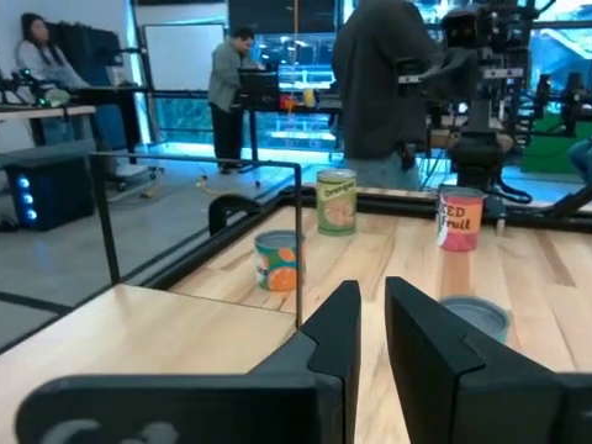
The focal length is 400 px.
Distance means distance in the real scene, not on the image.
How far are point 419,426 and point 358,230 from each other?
0.606 m

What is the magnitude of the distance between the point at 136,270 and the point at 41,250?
2.825 ft

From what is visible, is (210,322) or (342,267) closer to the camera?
(210,322)

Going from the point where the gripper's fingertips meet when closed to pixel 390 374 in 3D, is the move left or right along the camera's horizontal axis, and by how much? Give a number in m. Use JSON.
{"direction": "right", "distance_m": 0.062}

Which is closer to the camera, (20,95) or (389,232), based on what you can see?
(389,232)

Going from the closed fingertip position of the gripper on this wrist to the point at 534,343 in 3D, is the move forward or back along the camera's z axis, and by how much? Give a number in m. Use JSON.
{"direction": "forward", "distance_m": 0.262}

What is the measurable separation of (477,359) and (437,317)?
0.017 meters

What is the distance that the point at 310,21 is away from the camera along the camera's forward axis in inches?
165.47

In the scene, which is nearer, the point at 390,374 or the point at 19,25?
the point at 390,374

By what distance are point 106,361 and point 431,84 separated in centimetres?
43.0

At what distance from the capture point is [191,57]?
4877mm

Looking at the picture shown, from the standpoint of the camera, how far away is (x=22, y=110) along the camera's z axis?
3310mm

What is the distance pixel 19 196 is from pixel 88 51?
1.964 meters

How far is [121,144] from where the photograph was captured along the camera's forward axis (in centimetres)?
443.4

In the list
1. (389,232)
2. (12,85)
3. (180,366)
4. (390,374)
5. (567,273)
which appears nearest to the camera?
(180,366)

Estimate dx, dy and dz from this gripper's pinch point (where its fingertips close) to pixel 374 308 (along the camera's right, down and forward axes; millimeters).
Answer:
(68, 77, 333)

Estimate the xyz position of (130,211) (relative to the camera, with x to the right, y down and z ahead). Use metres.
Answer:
(-1.456, -0.091, 3.679)

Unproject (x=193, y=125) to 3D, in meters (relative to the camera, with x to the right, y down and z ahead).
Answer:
(-1.280, -1.217, 5.176)

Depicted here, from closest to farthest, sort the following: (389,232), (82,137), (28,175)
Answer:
(389,232) < (28,175) < (82,137)

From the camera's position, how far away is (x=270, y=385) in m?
0.035

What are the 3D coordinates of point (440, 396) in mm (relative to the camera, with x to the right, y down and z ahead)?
(24, 29, 63)

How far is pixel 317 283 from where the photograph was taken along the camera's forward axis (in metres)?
0.503

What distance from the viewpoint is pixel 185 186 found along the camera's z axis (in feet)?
14.307

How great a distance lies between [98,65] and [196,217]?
226.8cm

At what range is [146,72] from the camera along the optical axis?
195.39 inches

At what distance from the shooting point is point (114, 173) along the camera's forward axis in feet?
13.430

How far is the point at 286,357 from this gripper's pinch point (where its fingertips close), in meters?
0.049
